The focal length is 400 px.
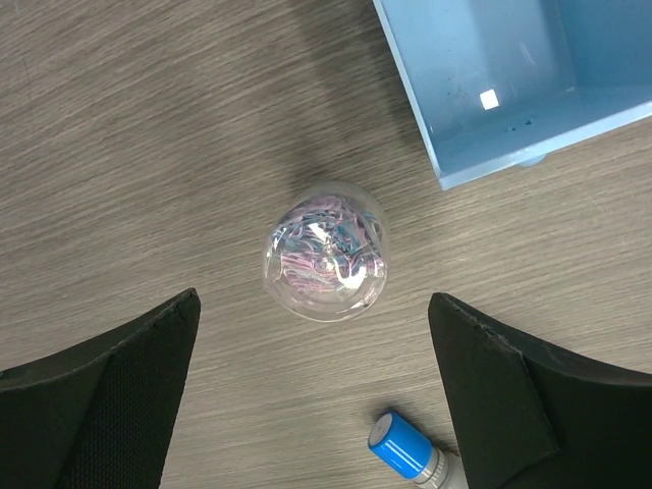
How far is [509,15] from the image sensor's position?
17.6 cm

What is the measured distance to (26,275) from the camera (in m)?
0.27

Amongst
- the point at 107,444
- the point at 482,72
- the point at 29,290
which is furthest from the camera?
the point at 29,290

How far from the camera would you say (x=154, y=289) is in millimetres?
257

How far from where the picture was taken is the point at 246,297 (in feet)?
0.82

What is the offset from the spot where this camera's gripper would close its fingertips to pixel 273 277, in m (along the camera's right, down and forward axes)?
(-0.021, -0.004, 0.032)

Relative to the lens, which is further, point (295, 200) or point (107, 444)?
point (295, 200)

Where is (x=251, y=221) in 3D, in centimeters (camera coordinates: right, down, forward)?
(-4.4, -1.4, 23.1)

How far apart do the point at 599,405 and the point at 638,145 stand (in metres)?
0.18

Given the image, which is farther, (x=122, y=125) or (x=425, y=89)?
(x=122, y=125)

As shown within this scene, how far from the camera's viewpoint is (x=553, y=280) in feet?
0.71

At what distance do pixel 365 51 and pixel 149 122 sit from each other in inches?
4.84

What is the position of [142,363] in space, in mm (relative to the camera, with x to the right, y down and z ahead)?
(-46, 29, 98)

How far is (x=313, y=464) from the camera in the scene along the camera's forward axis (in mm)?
287

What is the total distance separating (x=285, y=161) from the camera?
0.22 meters

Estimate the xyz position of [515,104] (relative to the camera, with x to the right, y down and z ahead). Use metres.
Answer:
(0.089, -0.067, 0.188)

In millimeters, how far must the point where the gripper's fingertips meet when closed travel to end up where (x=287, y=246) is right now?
35

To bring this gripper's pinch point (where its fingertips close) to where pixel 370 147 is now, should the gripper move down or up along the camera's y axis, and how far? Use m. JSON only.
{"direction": "up", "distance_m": 0.070}

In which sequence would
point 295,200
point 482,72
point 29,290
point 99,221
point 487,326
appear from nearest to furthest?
point 487,326, point 482,72, point 295,200, point 99,221, point 29,290

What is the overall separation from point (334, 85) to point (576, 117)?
0.11 metres

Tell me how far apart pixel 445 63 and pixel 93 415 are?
191 mm

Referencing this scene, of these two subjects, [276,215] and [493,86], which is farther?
[276,215]

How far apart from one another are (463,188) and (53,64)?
0.23 meters

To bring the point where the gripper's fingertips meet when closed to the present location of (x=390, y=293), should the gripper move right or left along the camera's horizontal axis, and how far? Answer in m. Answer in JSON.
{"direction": "right", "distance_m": 0.041}

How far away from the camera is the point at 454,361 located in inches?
4.71

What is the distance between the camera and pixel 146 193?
235 millimetres

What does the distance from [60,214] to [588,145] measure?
0.985 feet
